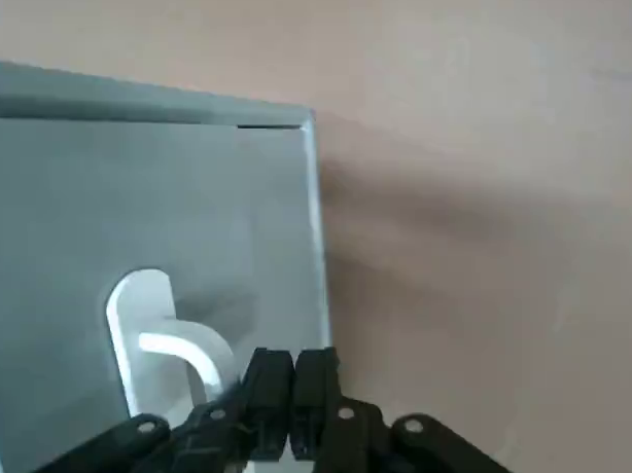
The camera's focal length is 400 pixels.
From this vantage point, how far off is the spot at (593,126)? About 30 centimeters.
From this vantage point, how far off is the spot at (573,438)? About 36 centimeters.
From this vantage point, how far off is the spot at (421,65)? About 32 centimeters.
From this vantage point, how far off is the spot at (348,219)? About 38 centimeters.
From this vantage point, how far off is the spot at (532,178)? About 32 centimeters.
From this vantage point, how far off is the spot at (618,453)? About 35 centimeters.
